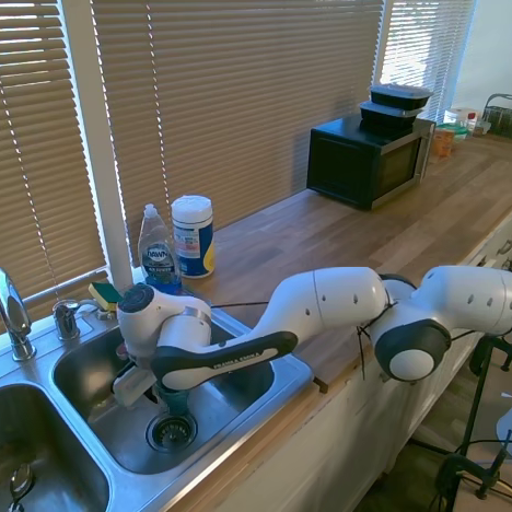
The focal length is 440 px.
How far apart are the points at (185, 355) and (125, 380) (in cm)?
20.5
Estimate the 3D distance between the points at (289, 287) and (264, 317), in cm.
6.8
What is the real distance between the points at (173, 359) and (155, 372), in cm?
4.6
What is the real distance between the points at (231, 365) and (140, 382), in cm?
26.9
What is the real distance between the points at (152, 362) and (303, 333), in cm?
26.4
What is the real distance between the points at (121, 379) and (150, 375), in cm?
8.1
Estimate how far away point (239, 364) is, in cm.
75.3
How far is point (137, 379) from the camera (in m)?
0.91
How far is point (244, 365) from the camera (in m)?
0.76
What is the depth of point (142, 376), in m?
0.92
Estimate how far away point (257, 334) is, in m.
0.73
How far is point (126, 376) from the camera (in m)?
0.88
